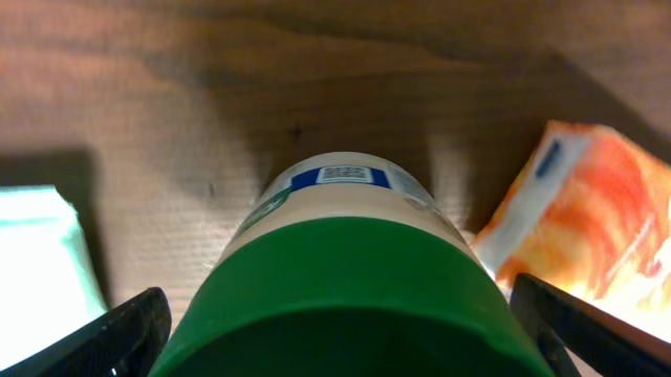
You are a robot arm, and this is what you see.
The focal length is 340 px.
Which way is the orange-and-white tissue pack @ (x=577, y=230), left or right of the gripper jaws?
The orange-and-white tissue pack @ (x=577, y=230)? right.
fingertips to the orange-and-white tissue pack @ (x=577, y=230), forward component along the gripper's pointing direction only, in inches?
About 0.3 inches.
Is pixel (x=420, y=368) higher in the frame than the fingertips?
No.
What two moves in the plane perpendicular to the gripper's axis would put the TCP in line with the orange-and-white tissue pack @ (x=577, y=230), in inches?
You'd move 2.6 inches to the right and 0.9 inches up.
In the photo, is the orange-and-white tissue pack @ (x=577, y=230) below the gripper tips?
No.
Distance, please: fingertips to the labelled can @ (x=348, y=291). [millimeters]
48 millimeters from the fingertips.
